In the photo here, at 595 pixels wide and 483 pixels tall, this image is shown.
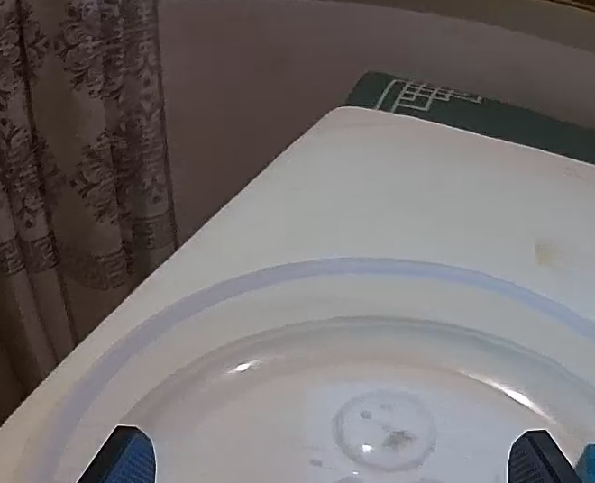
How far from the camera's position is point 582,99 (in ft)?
1.558

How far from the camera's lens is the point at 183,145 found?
2.306ft

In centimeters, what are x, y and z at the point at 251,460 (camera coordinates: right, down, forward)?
(-1.7, 7.7, 18.5)

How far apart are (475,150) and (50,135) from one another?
45.3 cm

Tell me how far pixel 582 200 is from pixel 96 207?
1.625ft

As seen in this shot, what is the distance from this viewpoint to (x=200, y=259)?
0.288 meters

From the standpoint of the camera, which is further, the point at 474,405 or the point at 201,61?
the point at 201,61

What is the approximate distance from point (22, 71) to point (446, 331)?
0.548 metres

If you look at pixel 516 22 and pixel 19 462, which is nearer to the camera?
pixel 19 462

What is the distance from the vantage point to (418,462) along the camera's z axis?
0.184 metres

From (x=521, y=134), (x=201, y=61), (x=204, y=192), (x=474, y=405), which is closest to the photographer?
(x=474, y=405)

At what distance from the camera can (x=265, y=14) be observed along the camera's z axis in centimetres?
57.1

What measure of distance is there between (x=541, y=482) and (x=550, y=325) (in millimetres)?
174

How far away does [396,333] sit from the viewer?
23.9cm

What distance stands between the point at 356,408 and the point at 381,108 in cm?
32.0

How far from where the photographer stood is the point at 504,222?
0.323 metres

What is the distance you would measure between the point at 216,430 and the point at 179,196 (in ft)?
1.911

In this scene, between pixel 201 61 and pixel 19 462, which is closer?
pixel 19 462

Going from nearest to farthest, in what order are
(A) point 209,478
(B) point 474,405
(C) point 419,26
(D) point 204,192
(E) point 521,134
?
(A) point 209,478 → (B) point 474,405 → (E) point 521,134 → (C) point 419,26 → (D) point 204,192

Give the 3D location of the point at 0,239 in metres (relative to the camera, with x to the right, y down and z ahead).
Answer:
(-0.370, -0.009, 0.623)

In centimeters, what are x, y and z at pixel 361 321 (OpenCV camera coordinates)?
(2.9, 3.6, 24.5)

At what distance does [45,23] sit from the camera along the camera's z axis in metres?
0.513

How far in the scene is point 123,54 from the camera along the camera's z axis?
1.906 ft
